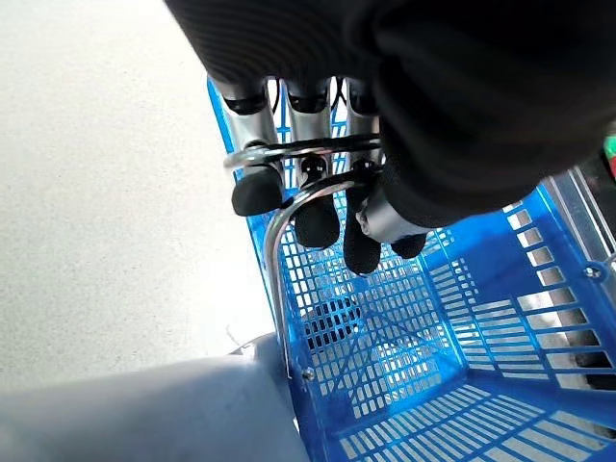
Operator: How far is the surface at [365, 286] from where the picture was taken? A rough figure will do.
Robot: 0.46m
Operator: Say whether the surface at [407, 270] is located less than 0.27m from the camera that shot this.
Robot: no
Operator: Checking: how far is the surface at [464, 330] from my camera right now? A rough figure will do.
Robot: 0.44m
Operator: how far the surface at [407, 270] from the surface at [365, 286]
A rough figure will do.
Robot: 0.08m
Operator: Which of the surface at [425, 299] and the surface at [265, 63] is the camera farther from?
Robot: the surface at [425, 299]
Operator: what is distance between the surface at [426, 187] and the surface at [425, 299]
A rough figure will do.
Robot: 0.44m
